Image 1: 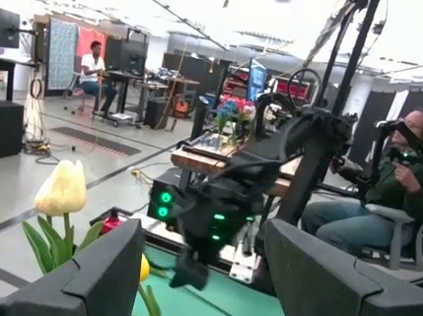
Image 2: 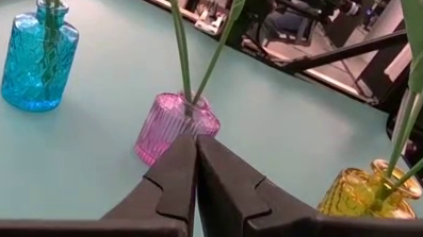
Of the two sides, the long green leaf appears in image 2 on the right.
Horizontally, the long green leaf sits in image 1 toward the left.
